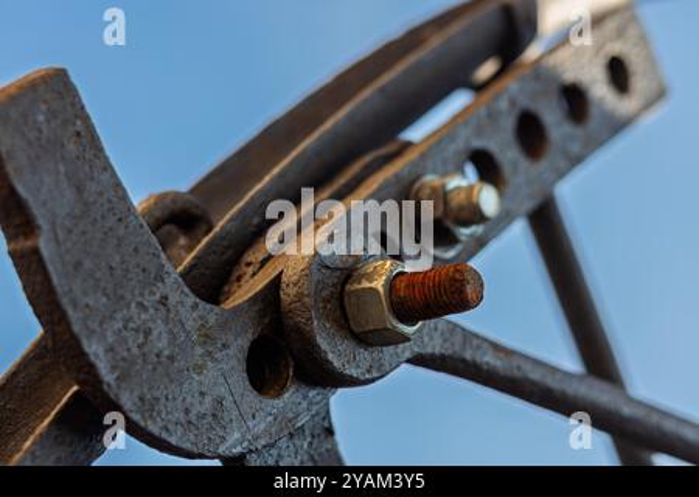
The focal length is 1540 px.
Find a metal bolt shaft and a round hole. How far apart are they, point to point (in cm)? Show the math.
Metal bolt shaft: pixel (435, 292), depth ≈ 48.5 cm
Round hole: pixel (269, 367), depth ≈ 51.0 cm
Difference in the image plane ≈ 5.9 cm
Depth difference = 51.0 - 48.5 = 2.5 cm
Total distance = √(difference in the image plane² + depth difference²) = √(5.9² + 2.5²) = 6.4 cm
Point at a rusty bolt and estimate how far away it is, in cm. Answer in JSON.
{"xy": [406, 298], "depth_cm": 49.3}
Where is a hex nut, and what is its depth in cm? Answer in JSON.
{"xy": [375, 305], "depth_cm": 49.4}
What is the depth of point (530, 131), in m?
0.660
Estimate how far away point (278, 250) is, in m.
0.527
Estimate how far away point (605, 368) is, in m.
0.742
